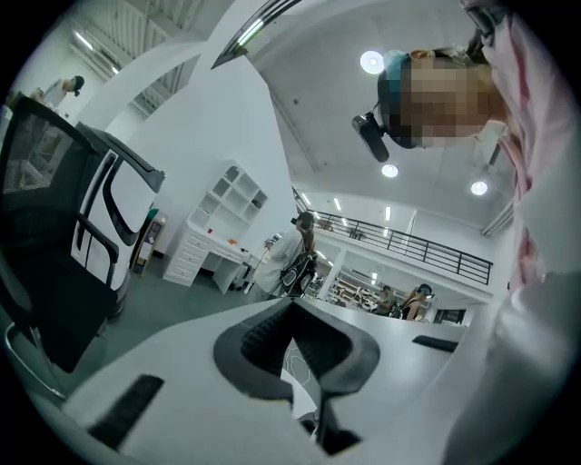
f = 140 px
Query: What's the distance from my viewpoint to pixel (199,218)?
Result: 1.80 metres.
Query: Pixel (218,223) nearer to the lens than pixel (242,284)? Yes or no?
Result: Yes.
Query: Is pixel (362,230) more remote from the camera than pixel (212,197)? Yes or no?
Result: Yes.
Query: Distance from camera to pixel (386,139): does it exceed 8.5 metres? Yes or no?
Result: No.
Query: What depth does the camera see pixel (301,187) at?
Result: 7.40 metres.
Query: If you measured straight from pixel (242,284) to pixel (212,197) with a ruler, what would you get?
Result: 1.68 metres.
